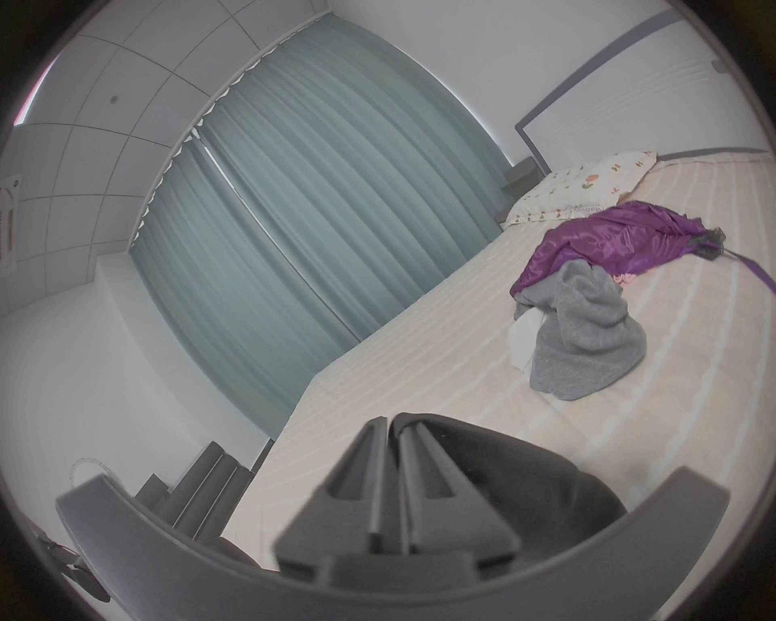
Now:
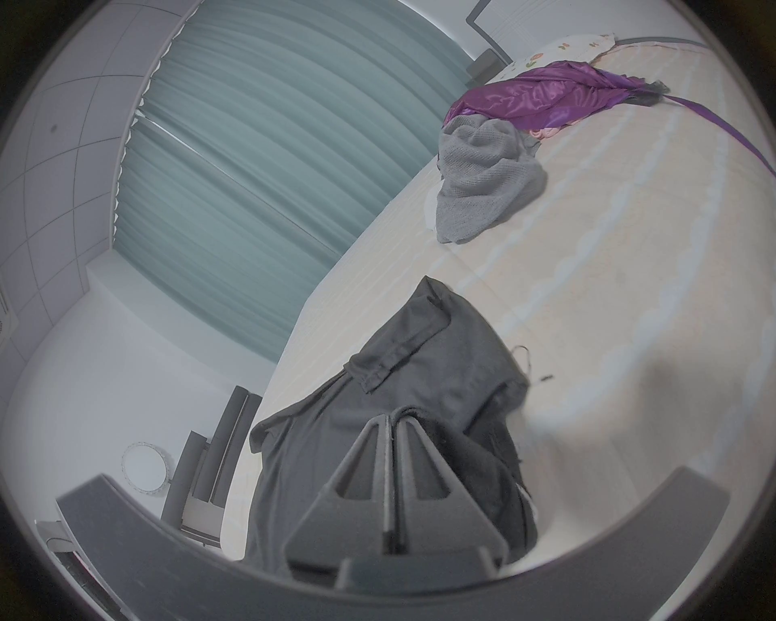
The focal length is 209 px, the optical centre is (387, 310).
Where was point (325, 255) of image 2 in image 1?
[341, 335]
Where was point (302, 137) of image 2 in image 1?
[345, 214]
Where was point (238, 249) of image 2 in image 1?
[253, 304]
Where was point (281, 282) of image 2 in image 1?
[289, 350]
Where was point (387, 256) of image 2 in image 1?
[448, 378]
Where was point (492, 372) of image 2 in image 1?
out of view
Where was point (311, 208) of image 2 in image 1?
[338, 285]
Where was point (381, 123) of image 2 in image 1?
[421, 216]
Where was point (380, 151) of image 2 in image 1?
[416, 243]
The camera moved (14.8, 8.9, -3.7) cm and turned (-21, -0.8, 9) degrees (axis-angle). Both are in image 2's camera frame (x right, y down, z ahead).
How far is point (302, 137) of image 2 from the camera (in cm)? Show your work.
In image 1: (345, 214)
Lens distortion: too large to triangulate
Estimated depth ≈ 105.2 cm
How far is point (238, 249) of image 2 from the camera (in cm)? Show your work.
In image 1: (253, 304)
Lens distortion: too large to triangulate
Estimated depth ≈ 148.0 cm
